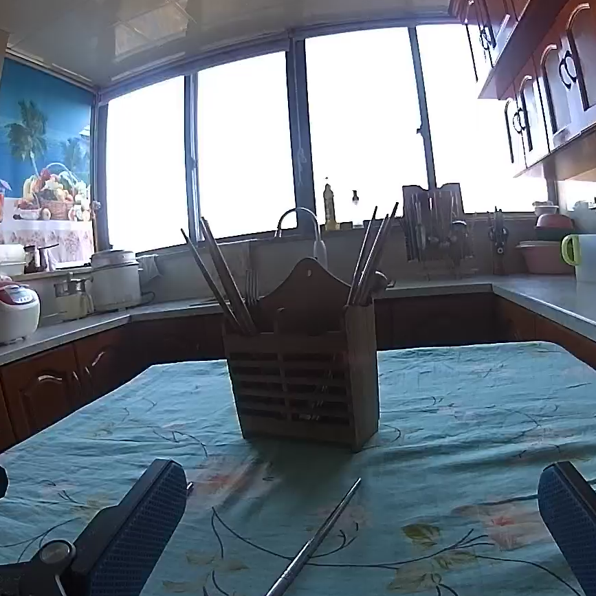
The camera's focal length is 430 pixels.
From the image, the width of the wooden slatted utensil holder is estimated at 156 millimetres.
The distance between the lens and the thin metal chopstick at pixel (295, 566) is 234 millimetres.
